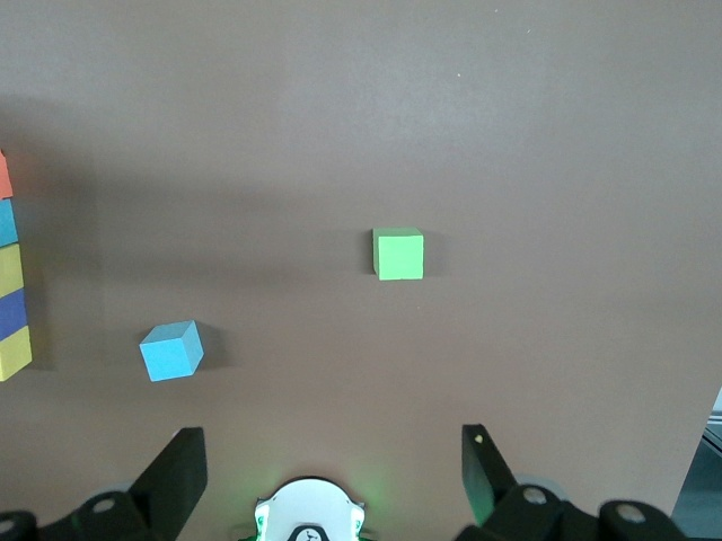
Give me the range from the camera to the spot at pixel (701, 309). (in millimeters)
I'd say 683 millimeters.

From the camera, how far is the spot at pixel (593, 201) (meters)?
0.622 meters.

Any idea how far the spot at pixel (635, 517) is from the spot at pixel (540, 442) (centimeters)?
Best guess: 73.6 centimeters.

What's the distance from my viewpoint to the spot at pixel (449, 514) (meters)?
0.780 meters from the camera.

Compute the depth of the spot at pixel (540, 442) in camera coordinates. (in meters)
About 0.744 meters from the camera.

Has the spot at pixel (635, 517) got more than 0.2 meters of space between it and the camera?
No.

